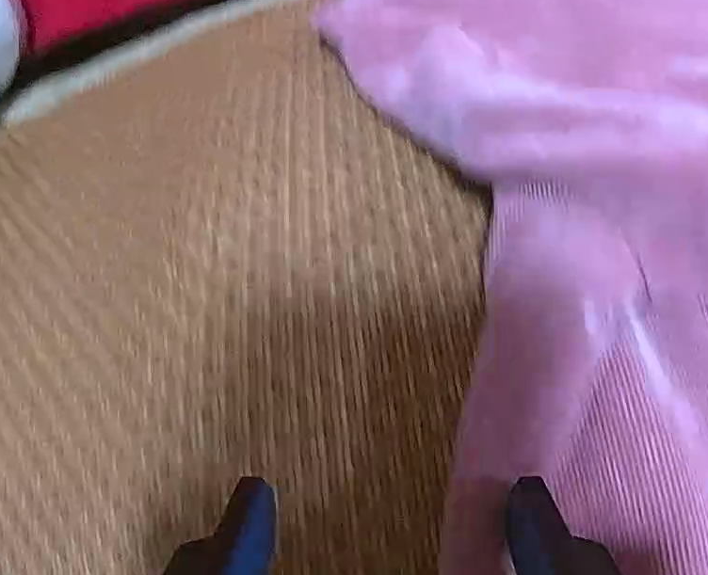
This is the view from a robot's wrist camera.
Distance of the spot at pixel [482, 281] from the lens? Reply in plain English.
It's about 16.6 cm away.
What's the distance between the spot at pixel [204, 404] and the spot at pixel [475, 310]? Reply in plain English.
It comes to 8.4 cm.
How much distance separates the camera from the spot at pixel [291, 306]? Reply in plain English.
Close to 17.6 cm.
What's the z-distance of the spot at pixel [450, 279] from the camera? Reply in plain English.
Approximately 17.1 cm.
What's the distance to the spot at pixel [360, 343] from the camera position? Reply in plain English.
Looks like 16.5 cm.
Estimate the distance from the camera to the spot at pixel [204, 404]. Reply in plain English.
The spot at pixel [204, 404] sits about 16.3 cm away.
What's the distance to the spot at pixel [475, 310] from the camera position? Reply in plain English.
I'd say 16.4 cm.
